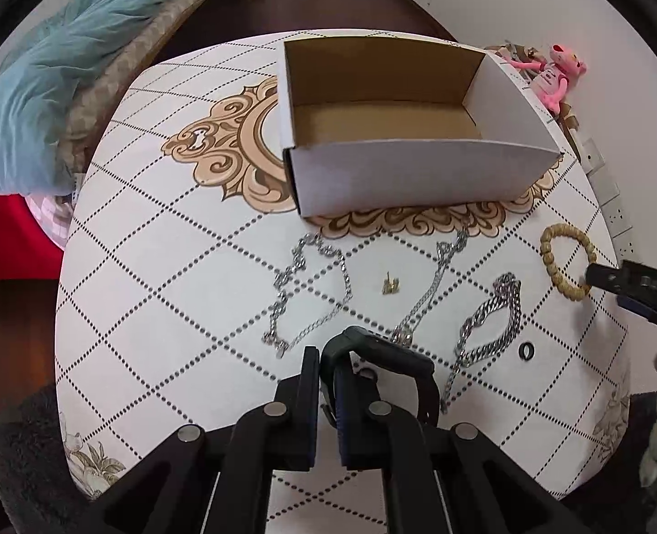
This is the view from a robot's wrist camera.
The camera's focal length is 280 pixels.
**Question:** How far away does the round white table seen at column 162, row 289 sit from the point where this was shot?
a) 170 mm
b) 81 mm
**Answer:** a) 170 mm

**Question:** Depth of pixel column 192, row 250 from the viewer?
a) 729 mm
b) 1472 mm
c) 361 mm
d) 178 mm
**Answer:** d) 178 mm

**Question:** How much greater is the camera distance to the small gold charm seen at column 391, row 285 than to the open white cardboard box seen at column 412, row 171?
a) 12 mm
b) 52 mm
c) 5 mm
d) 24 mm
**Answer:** d) 24 mm

